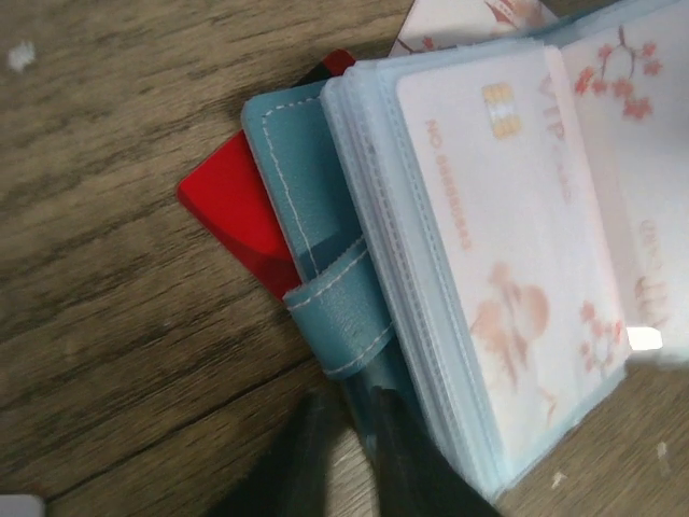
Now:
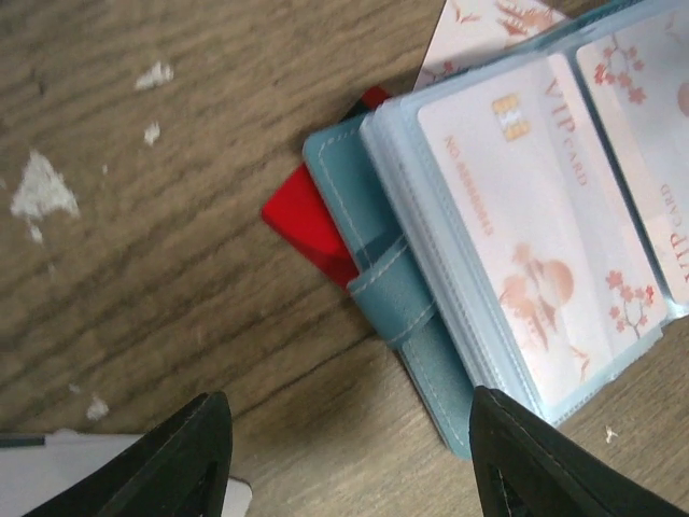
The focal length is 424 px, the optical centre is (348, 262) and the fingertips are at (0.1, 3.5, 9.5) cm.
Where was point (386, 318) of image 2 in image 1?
[331, 343]
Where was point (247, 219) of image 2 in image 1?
[156, 196]
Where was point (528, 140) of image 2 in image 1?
[516, 141]
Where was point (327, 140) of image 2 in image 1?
[275, 106]
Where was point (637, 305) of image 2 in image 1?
[606, 342]
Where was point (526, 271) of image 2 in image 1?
[502, 297]
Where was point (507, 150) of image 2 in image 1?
[494, 148]
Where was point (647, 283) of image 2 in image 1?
[616, 318]
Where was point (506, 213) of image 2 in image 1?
[486, 225]
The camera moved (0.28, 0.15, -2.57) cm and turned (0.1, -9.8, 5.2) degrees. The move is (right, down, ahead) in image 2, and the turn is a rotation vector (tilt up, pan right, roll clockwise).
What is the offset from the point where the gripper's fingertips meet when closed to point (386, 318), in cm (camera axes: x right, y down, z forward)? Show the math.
Same point in image 1: (331, 343)
Lens distortion: small
Corrected for the turn = (331, 343) rotated by (-0.1, 9.8, -5.2) degrees = (411, 342)
Disparity in x = 411 − 386 = 25 px
Pixels from centre = 411 − 348 = 63 px
Depth = (focal length × move right − pixels from centre × move ahead) ÷ disparity = (424 × 0.28 − 63 × (-2.57)) ÷ 25 = (118.72 − (-161.91)) ÷ 25 = 280.63 ÷ 25 = 11.2 cm
Right of the camera = (x − centre x) × depth ÷ focal length = (386 − 348) × 11.2 ÷ 424 = 1.0 cm
Down from the camera = (y − centre y) × depth ÷ focal length = (318 − 262) × 11.2 ÷ 424 = 1.5 cm
From the fingertips = (right, down, depth) − fingertips = (1.0, 1.5, 11.2) − (0.1, 3.5, 9.5) = (0.9, -2.0, 1.7) cm
Between the fingers? no
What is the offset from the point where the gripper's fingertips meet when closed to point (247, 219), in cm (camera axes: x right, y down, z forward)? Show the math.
Same point in image 1: (156, 196)
Lens distortion: small
Corrected for the turn = (156, 196) rotated by (-0.1, 9.8, -5.2) degrees = (233, 214)
Disparity in x = 233 − 247 = -14 px
Pixels from centre = 233 − 348 = -115 px
Depth = (focal length × move right − pixels from centre × move ahead) ÷ disparity = (424 × 0.28 − (-115) × (-2.57)) ÷ (-14) = (118.72 − 295.55) ÷ (-14) = -176.83 ÷ (-14) = 12.6 cm
Right of the camera = (x − centre x) × depth ÷ focal length = (247 − 348) × 12.6 ÷ 424 = -3.0 cm
Down from the camera = (y − centre y) × depth ÷ focal length = (219 − 262) × 12.6 ÷ 424 = -1.3 cm
From the fingertips = (right, down, depth) − fingertips = (-3.0, -1.3, 12.6) − (0.1, 3.5, 9.5) = (-3.1, -4.8, 3.1) cm
Between the fingers? no
